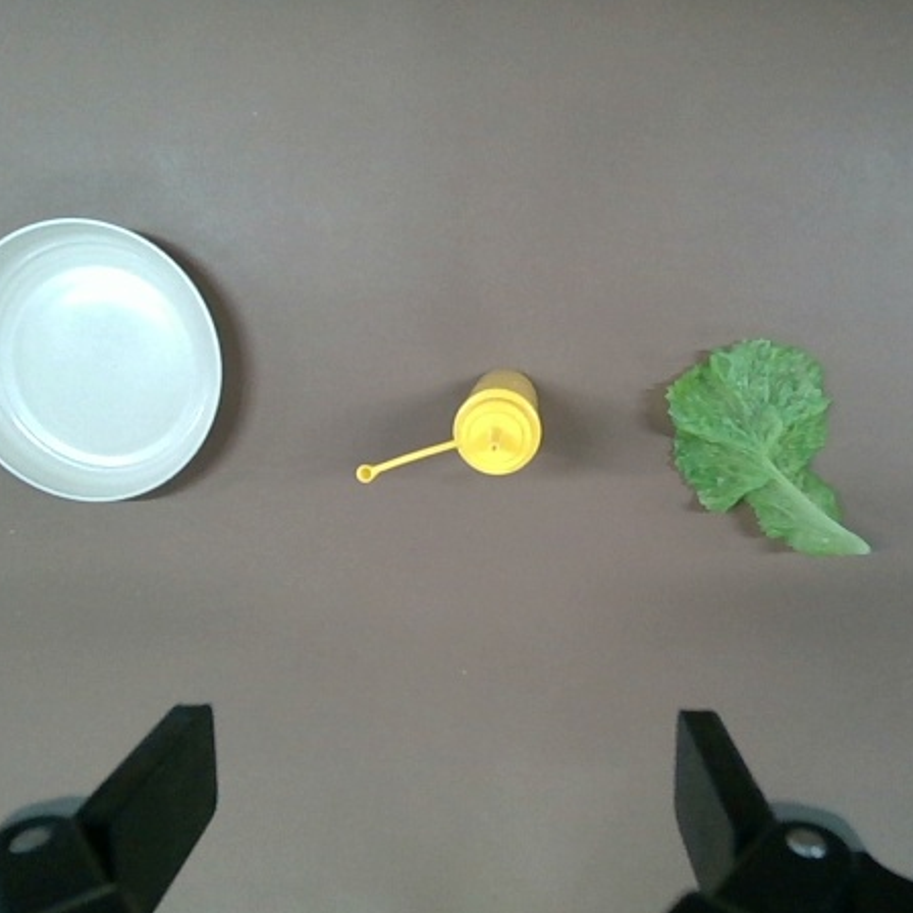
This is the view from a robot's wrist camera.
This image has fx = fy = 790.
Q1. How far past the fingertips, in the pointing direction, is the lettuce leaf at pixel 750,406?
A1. 38.8 centimeters

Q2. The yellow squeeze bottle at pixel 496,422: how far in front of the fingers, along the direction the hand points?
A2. 26.1 centimeters

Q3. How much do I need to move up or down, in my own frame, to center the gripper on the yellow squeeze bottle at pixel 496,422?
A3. 4.0 centimeters up

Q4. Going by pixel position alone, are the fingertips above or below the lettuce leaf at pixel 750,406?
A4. below

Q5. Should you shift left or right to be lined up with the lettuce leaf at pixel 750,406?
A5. right

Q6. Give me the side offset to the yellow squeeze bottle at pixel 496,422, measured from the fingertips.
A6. 0.9 centimeters right

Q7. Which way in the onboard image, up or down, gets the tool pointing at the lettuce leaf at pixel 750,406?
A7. up

